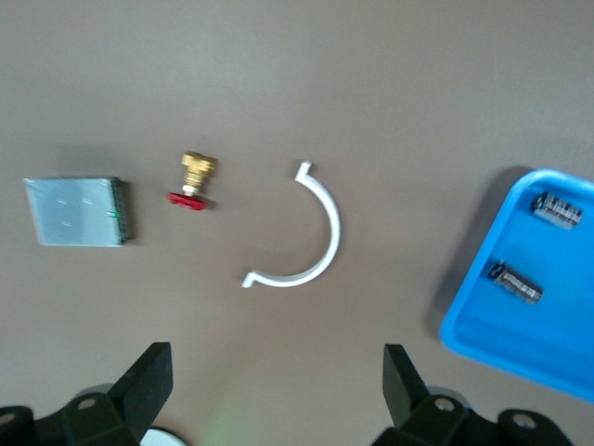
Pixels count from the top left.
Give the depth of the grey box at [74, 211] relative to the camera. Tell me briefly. From where the picture was taken, the grey box at [74, 211] is about 20.0 inches away.
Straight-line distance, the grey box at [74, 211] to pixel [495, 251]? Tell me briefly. The distance separating the grey box at [74, 211] and pixel [495, 251] is roughly 23.0 inches.
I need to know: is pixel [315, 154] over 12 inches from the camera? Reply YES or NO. YES
